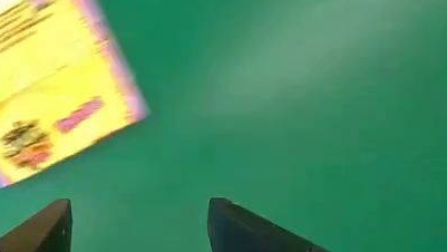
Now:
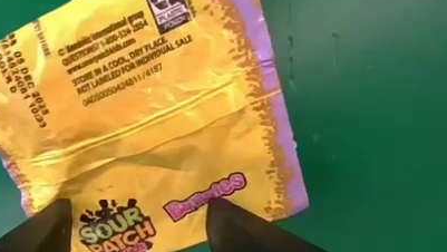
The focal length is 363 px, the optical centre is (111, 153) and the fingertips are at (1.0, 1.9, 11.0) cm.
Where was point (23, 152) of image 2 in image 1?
out of view
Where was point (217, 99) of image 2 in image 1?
[75, 49]
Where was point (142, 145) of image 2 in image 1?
[35, 81]
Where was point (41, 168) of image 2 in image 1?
out of view
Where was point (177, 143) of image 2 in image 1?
[56, 78]
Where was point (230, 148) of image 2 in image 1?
[89, 80]
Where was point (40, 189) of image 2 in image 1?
out of view
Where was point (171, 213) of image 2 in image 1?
[60, 128]
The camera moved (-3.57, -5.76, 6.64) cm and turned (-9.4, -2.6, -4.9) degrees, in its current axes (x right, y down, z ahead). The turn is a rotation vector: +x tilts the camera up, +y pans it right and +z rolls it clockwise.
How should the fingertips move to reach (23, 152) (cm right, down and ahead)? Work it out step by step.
Match in image 1: out of view, so can't triangulate
Depth by eye ≈ 9.8 cm
Right of the camera = (x − centre x) × depth ÷ focal length = (23 − 111) × 9.8 ÷ 363 = -2.4 cm
Down from the camera = (y − centre y) × depth ÷ focal length = (152 − 153) × 9.8 ÷ 363 = 0.0 cm
Offset = (right, down, depth) − fingertips = (-2.4, 0.0, 9.8) − (1.0, 1.9, 11.0) = (-3.4, -1.9, -1.2) cm
Between the fingers? no
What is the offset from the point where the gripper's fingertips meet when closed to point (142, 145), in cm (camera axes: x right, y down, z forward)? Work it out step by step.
Match in image 1: (35, 81)
Lens distortion: small
With the camera's turn undone = (35, 81) rotated by (9.4, 2.6, 4.9) degrees = (58, 11)
Shift in y = 11 − 145 = -134 px
Pixels from centre = 11 − 153 = -142 px
Depth = (focal length × move down − pixels from centre × move ahead) ÷ shift = (363 × (-5.76) − (-142) × 6.64) ÷ (-134) = (-2090.88 − (-942.88)) ÷ (-134) = -1148 ÷ (-134) = 8.6 cm
Right of the camera = (x − centre x) × depth ÷ focal length = (142 − 111) × 8.6 ÷ 363 = 0.7 cm
Down from the camera = (y − centre y) × depth ÷ focal length = (145 − 153) × 8.6 ÷ 363 = -0.2 cm
Offset = (right, down, depth) − fingertips = (0.7, -0.2, 8.6) − (1.0, 1.9, 11.0) = (-0.3, -2.1, -2.4) cm
Between the fingers? no
